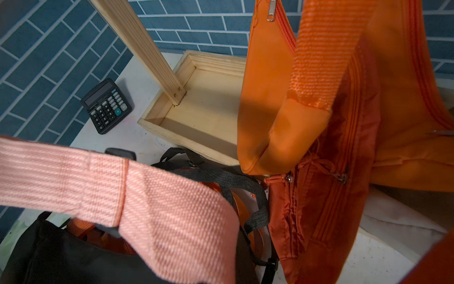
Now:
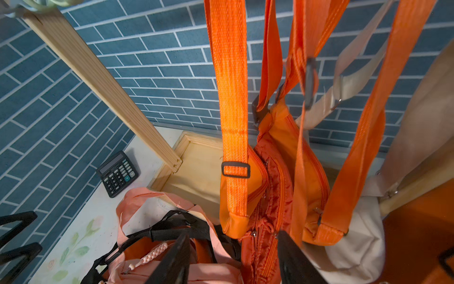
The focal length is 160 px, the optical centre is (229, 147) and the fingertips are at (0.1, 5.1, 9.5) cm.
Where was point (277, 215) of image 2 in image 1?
[341, 146]
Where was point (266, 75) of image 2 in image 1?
out of view
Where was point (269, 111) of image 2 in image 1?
out of view
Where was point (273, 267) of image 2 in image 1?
[338, 223]
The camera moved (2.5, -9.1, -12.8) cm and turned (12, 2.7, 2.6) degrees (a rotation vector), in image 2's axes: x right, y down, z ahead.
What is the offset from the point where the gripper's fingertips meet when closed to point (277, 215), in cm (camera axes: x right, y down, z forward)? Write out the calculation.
Match in image 1: (341, 146)
Lens distortion: small
Without the rotation = (341, 146) rotated by (-12, -2.7, -2.6) degrees = (333, 175)
Shift in x = 333 − 277 = 56 px
Pixels from centre = 333 − 229 = 104 px
Depth = (focal length × move right − pixels from centre × move ahead) / shift = (160 × 2.5 − 104 × (-12.8)) / 56 = (400 − (-1331.2)) / 56 = 1731.2 / 56 = 30.9 cm
Right of the camera ≈ 9.4 cm
Down from the camera ≈ 12.2 cm
From the fingertips = (right, down, depth) − fingertips = (9.4, 12.2, 30.9) − (0.1, 5.1, 9.5) = (9.3, 7.1, 21.4) cm
Would the fingertips close on that exact spot? no
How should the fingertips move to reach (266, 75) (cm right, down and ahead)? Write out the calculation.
Match in image 1: out of view, so can't triangulate
Depth ≈ 18.6 cm
Right of the camera ≈ 4.3 cm
Down from the camera ≈ -7.8 cm
From the fingertips = (right, down, depth) − fingertips = (4.3, -7.8, 18.6) − (0.1, 5.1, 9.5) = (4.2, -12.9, 9.1) cm
Would the fingertips close on that exact spot? no
